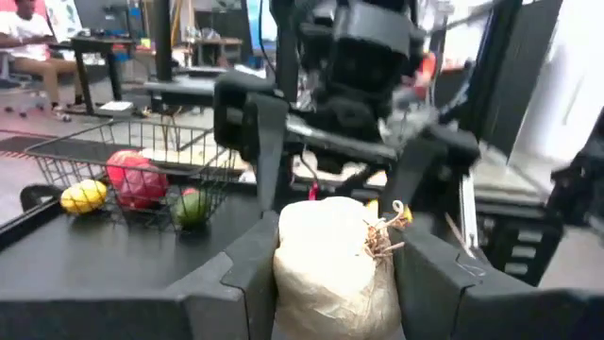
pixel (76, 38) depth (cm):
352.9
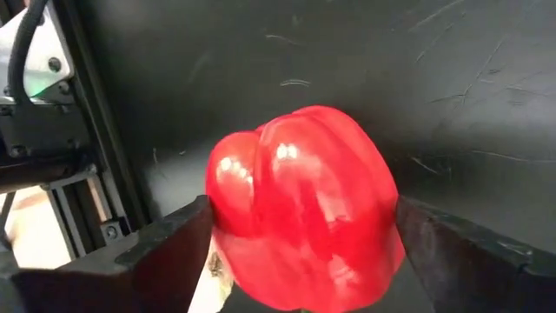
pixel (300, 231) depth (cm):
9.6
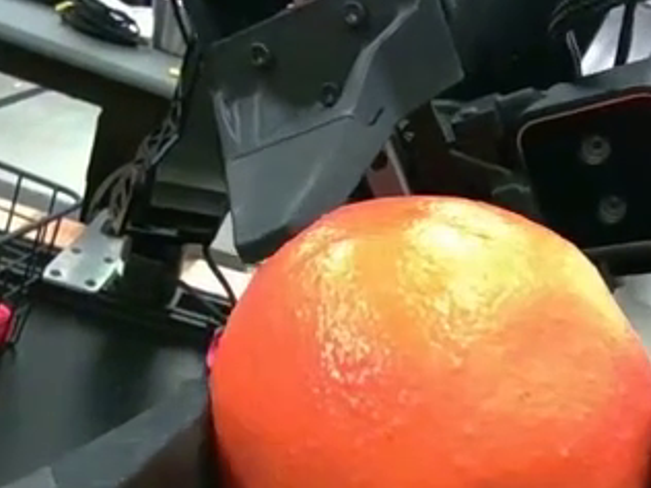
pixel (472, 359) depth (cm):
8.2
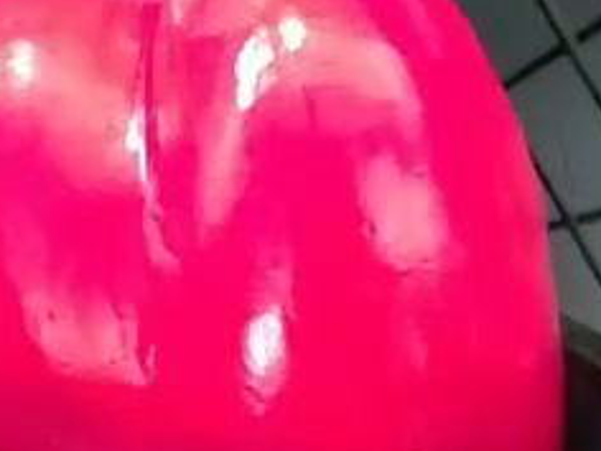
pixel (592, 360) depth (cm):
9.4
